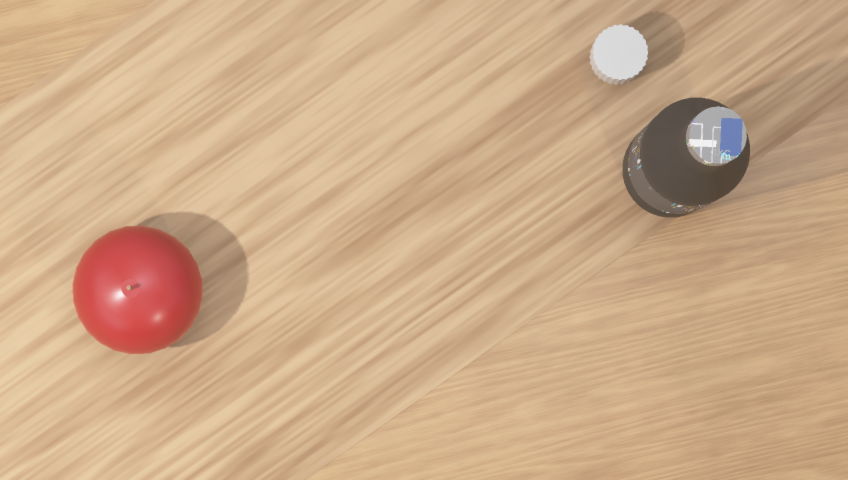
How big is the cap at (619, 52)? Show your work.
True span: about 3.6 cm
Opposite edges: (603, 79), (634, 29)
Apparent span = sqrt((634 - 603)^2 + (79 - 29)^2) = 59 px
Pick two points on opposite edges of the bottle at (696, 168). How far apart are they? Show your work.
True span: about 5.8 cm
Opposite edges: (650, 122), (723, 195)
Apparent span = sqrt((723 - 650)^2 + (195 - 122)^2) = 103 px
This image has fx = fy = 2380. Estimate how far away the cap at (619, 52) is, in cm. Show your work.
Depth = focal length * true span / apparent span = 2380 * 3.6 / 59 = 145.2 cm
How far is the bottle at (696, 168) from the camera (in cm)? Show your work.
Depth = focal length * true span / apparent span = 2380 * 5.8 / 103 = 134.0 cm
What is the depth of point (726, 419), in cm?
147.1
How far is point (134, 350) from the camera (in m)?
1.421
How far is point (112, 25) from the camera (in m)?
1.481
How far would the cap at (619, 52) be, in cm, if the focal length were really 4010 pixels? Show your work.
Depth = focal length * true span / apparent span = 4010 * 3.6 / 59 = 244.7 cm
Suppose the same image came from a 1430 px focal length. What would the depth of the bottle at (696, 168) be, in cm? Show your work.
Depth = focal length * true span / apparent span = 1430 * 5.8 / 103 = 80.5 cm
